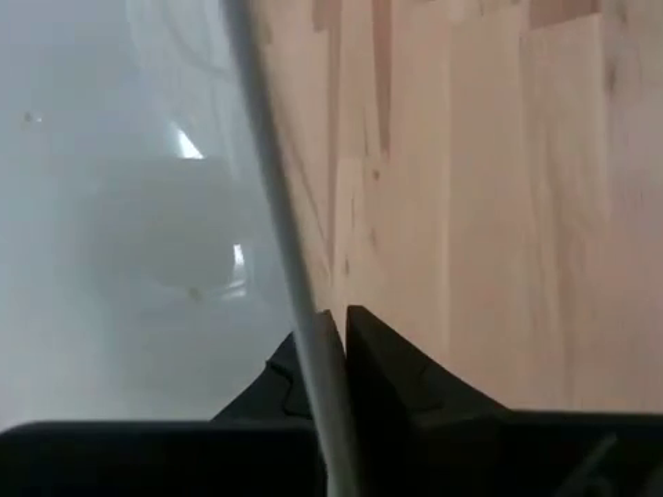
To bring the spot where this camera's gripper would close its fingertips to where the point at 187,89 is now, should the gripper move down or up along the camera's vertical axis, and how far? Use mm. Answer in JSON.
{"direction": "up", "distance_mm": 105}

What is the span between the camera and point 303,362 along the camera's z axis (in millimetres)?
74

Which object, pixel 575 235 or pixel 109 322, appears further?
pixel 575 235

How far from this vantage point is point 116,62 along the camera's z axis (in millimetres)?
231

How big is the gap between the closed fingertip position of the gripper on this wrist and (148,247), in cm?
17.0

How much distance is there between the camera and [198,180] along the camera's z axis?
238mm

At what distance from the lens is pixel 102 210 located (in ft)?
0.79

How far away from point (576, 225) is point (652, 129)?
6.5 cm

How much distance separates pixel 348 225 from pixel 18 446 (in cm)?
31.4

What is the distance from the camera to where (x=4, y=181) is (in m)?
0.24

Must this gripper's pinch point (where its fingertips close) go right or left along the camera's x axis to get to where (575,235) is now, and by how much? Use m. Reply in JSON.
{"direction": "right", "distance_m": 0.142}

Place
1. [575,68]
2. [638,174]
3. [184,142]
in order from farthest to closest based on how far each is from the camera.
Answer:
[575,68] → [638,174] → [184,142]

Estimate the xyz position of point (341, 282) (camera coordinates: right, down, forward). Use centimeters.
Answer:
(0.7, 2.6, 34.3)

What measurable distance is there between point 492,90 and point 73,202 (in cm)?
27.4

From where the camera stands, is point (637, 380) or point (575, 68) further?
point (575, 68)

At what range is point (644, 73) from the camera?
0.27 meters

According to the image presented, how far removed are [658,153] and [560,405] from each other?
15.1cm

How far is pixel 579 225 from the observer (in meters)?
0.27

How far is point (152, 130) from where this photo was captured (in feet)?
0.77

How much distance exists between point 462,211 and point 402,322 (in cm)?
8.6

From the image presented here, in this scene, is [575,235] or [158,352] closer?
[158,352]

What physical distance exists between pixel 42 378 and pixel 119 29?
0.656ft

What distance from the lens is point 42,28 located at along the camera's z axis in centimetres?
22.6

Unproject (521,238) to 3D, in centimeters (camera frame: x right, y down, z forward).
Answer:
(11.8, -0.6, 28.8)

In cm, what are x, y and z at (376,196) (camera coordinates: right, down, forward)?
(3.3, -3.9, 34.0)

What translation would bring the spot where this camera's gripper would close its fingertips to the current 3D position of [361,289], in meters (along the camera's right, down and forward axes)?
(0.019, 0.010, 0.226)

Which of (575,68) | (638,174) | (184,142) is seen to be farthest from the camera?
(575,68)
